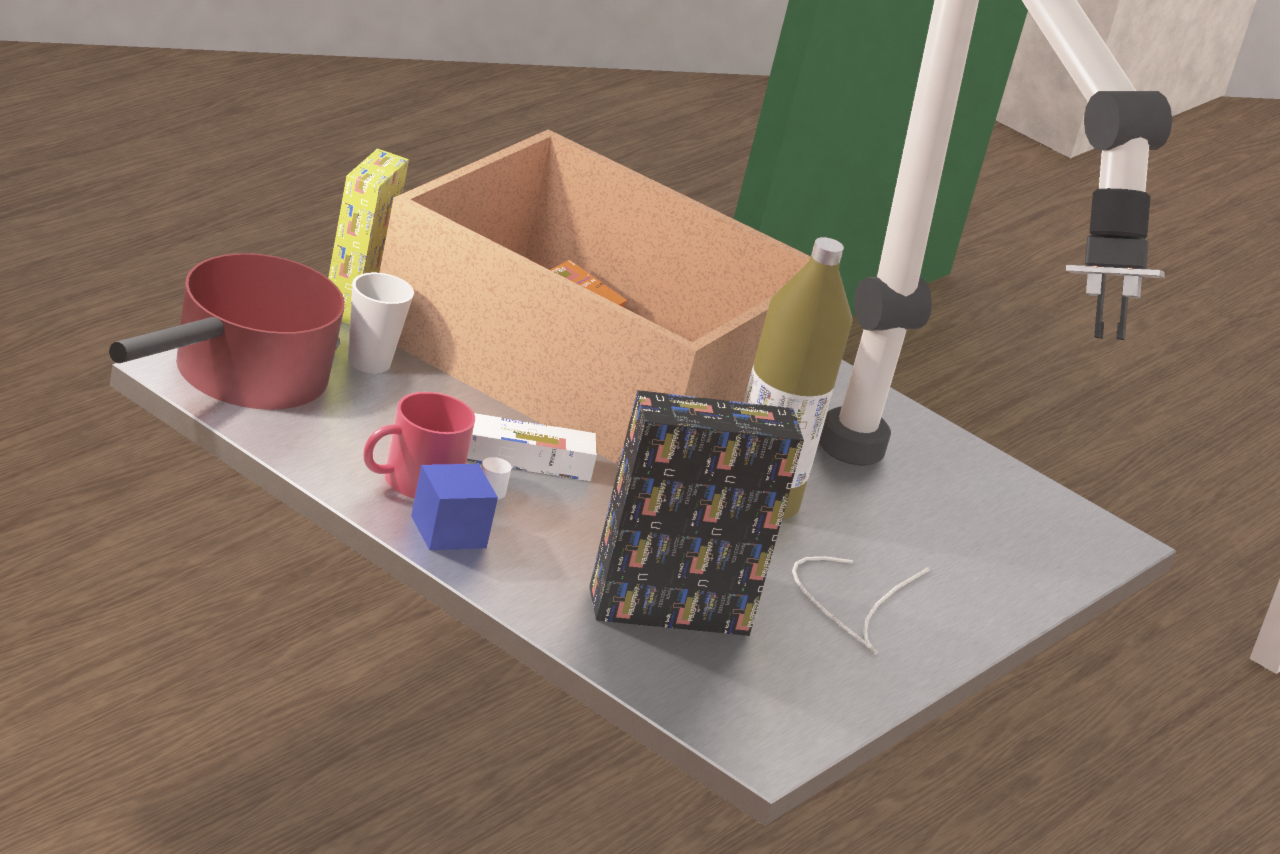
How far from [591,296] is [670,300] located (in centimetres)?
31.4

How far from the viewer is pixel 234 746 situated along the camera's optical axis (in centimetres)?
383.8

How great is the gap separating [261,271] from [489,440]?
0.333m

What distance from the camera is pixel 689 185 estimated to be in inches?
217.18

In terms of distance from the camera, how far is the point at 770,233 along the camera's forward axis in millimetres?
4832

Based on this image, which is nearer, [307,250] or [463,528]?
[463,528]

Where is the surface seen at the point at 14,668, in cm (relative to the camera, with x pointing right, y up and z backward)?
(-79.5, -30.7, -388.1)

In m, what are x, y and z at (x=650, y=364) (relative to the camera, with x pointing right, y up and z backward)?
(0.011, 0.066, -3.213)

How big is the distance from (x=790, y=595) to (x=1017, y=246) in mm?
2565

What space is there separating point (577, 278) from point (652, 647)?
0.658 meters

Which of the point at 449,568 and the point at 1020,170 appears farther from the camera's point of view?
the point at 1020,170

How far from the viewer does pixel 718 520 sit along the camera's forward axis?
297.1cm

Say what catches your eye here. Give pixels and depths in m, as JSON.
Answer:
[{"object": "cup", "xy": [377, 320], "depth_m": 3.295}]

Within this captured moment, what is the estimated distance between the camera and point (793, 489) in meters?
3.239

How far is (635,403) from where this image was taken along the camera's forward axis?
294.9cm

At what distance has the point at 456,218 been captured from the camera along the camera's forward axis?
344.4 centimetres

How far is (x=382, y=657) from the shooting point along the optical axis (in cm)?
406.9

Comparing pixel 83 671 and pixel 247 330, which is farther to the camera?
pixel 83 671
